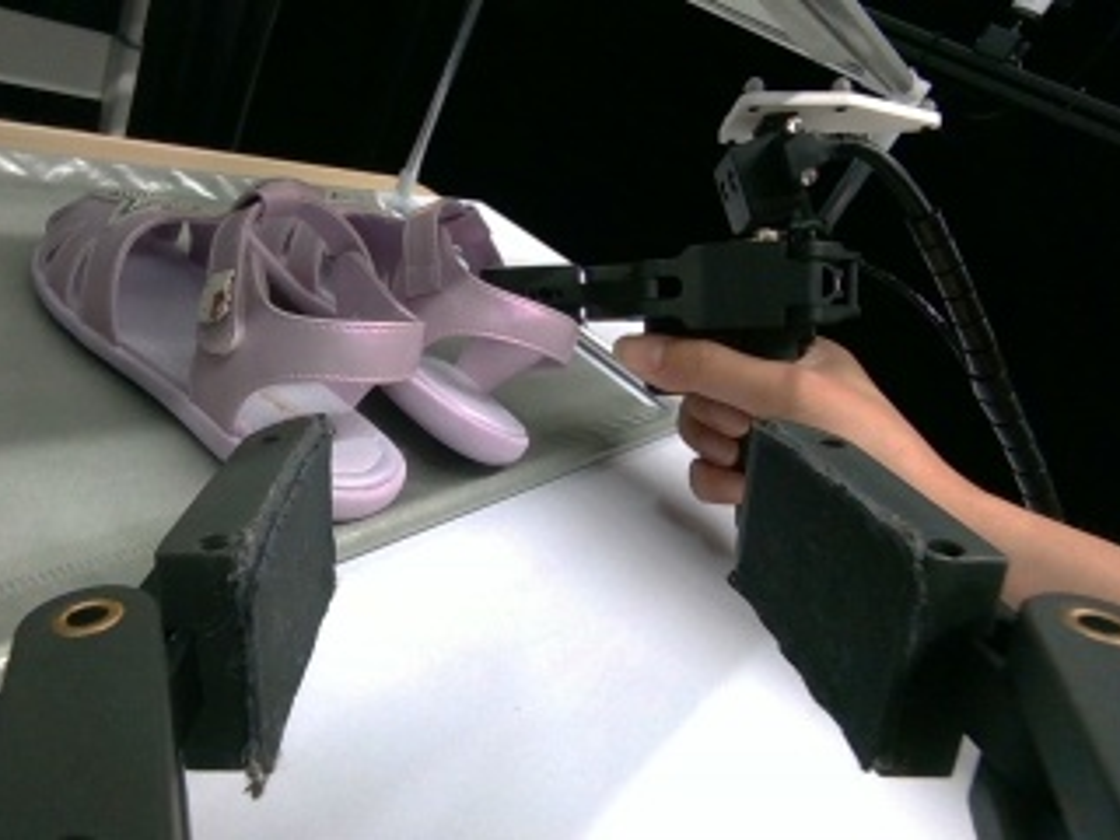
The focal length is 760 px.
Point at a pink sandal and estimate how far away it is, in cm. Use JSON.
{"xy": [253, 344], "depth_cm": 20.9}
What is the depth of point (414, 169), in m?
0.525
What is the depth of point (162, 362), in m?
0.242
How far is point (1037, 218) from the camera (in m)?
1.011
